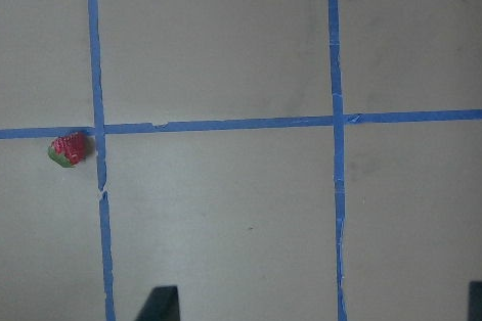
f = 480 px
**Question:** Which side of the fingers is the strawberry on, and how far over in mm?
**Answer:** 224 millimetres to the left

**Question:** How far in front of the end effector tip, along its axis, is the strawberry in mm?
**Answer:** About 299 millimetres

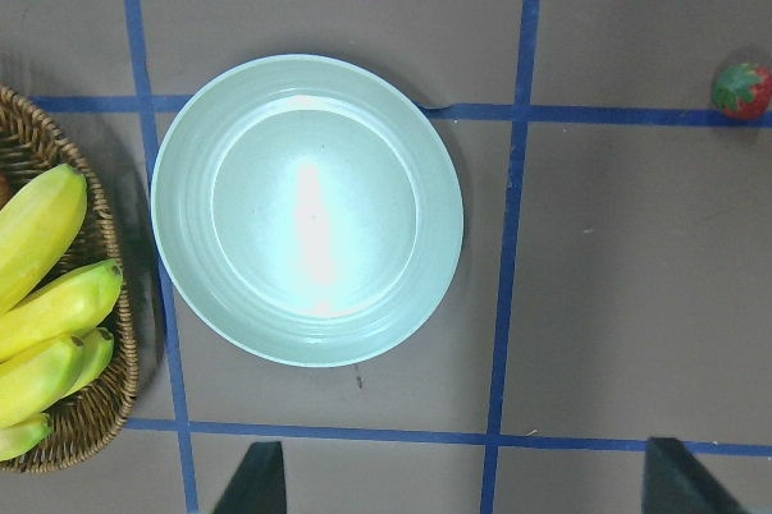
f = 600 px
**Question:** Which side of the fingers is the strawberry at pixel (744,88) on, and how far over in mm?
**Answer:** 166 millimetres to the right

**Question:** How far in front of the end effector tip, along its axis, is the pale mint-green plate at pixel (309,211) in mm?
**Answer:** About 246 millimetres

